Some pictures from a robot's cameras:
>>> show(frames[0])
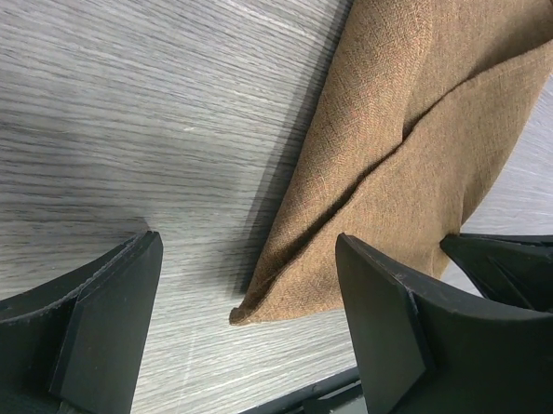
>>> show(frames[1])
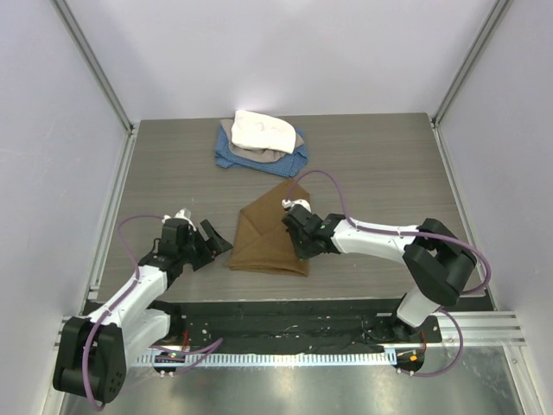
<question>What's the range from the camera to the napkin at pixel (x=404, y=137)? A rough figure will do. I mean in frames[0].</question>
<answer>The distance between the lens and the napkin at pixel (x=404, y=137) is 229 millimetres.</answer>
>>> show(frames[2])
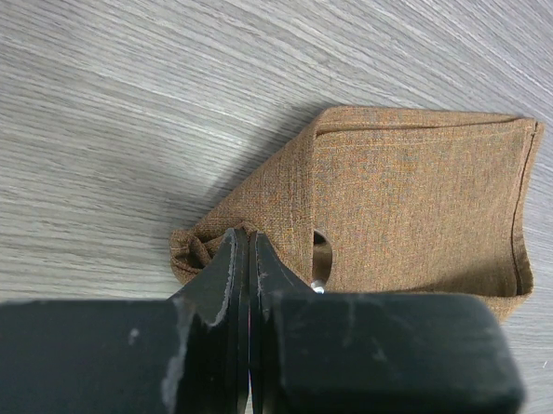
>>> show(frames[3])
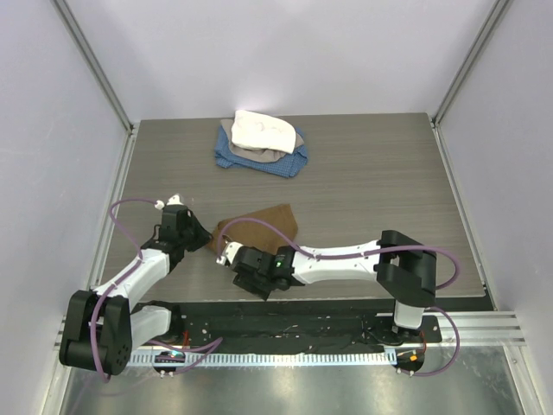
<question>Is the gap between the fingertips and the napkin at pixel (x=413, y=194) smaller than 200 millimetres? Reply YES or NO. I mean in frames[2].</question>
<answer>YES</answer>
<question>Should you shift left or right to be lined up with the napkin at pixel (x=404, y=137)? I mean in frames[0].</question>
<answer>The side of the gripper that the napkin at pixel (x=404, y=137) is on is the right.</answer>
